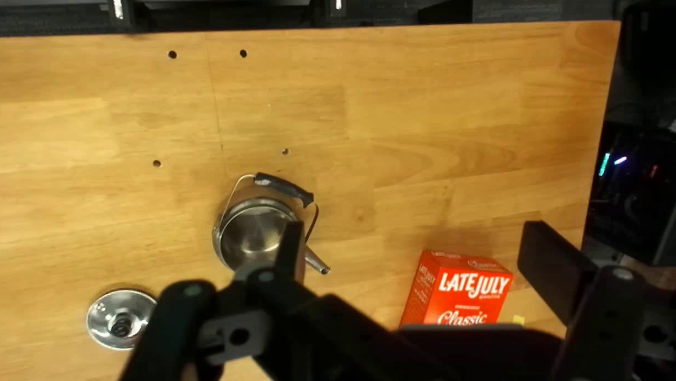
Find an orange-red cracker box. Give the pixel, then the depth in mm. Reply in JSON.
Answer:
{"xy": [472, 294], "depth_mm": 606}

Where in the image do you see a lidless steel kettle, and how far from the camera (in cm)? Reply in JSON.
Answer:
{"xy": [253, 233], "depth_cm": 51.4}

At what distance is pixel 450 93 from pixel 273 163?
10.29 inches

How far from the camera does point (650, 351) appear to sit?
0.112 metres

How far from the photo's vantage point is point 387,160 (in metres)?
0.570

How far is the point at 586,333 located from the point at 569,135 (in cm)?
63.4

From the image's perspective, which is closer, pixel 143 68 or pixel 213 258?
pixel 143 68

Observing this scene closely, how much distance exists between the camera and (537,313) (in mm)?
733

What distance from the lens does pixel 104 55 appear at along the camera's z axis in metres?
0.447

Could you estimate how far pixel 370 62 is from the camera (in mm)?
520

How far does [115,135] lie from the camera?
0.479 meters

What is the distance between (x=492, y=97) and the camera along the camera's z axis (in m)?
0.575

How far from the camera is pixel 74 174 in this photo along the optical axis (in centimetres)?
48.3

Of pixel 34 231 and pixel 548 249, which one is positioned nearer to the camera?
pixel 548 249

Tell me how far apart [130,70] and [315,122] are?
0.721 feet

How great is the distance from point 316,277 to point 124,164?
0.298 metres

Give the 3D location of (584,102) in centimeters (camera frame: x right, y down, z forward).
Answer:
(37.7, -13.4, 61.4)

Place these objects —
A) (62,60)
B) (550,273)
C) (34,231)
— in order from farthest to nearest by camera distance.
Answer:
(34,231) > (62,60) > (550,273)

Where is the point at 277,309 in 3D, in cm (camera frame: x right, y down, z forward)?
(-1.5, 2.9, 10.0)
